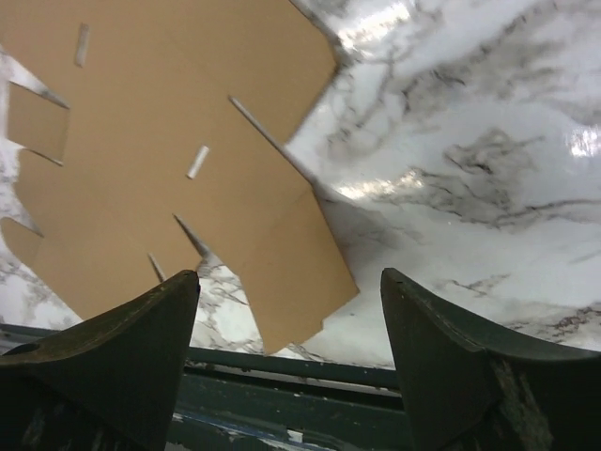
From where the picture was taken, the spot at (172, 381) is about 12 centimetres away.
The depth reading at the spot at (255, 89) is 19 centimetres.
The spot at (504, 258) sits 16 centimetres from the camera.
